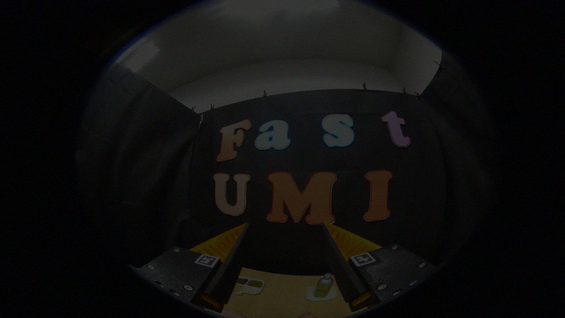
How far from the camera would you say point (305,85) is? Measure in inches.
40.3
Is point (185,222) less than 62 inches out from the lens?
Yes
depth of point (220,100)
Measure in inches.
47.8
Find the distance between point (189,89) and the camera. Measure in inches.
58.7
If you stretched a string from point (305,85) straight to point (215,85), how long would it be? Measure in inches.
43.0
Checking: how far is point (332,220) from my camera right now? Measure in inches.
24.7
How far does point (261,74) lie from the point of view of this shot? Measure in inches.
46.8
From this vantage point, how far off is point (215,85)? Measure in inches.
52.1
